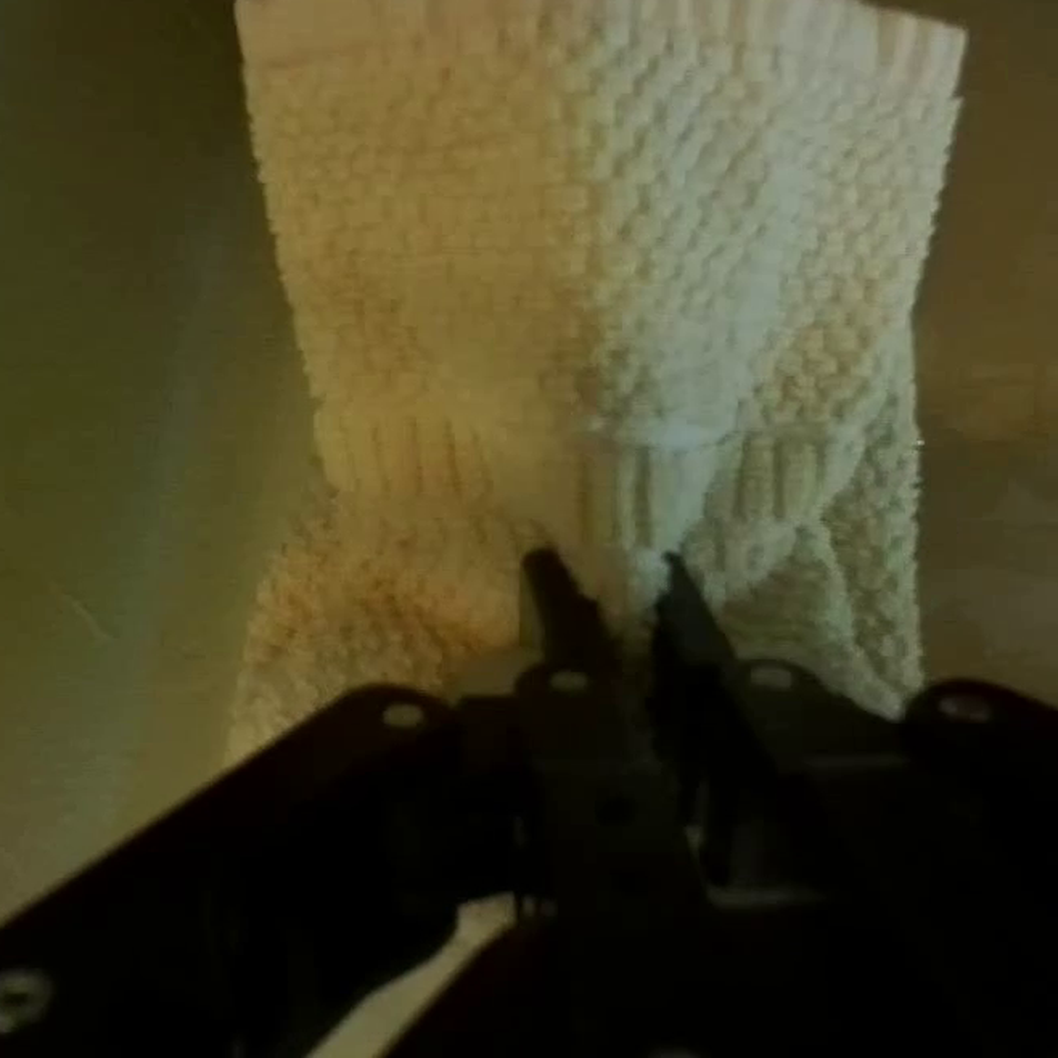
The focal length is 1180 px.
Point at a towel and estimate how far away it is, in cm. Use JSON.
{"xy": [600, 222], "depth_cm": 14.8}
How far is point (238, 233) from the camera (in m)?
0.584
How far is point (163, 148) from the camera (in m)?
0.521
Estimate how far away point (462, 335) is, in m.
0.162
